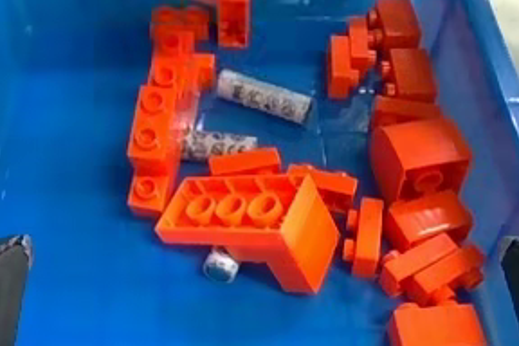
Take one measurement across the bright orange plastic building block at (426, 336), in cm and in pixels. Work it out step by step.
True span: about 3.2 cm
Edge pixels: (390, 339), (483, 332)
Span in pixels = sqrt((483 - 390)^2 + (339 - 332)^2) = 93 px
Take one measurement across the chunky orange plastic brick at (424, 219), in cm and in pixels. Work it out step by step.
True span: about 3.2 cm
Edge pixels: (384, 225), (469, 214)
Span in pixels = sqrt((469 - 384)^2 + (225 - 214)^2) = 86 px
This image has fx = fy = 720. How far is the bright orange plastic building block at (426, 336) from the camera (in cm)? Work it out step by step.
Distance from the camera = focal length * true span / span in pixels = 720 * 3.2 / 93 = 24.8 cm
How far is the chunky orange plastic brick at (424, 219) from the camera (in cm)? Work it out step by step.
Distance from the camera = focal length * true span / span in pixels = 720 * 3.2 / 86 = 26.8 cm
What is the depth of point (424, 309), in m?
0.25
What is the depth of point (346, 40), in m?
0.34
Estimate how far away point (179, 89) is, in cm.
29.7
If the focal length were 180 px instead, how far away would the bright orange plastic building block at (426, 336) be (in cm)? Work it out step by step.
Distance from the camera = focal length * true span / span in pixels = 180 * 3.2 / 93 = 6.2 cm
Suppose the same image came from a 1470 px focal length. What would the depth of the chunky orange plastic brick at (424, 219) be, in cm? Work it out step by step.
Distance from the camera = focal length * true span / span in pixels = 1470 * 3.2 / 86 = 54.7 cm
